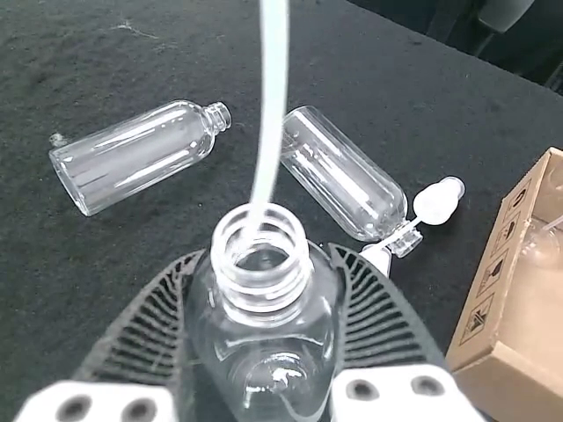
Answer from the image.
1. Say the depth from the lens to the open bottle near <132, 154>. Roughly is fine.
Roughly 9 inches.
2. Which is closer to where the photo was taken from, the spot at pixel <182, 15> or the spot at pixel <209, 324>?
The spot at pixel <209, 324>.
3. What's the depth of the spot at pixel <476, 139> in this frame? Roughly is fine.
Roughly 12 inches.
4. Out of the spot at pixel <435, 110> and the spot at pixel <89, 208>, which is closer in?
The spot at pixel <89, 208>.
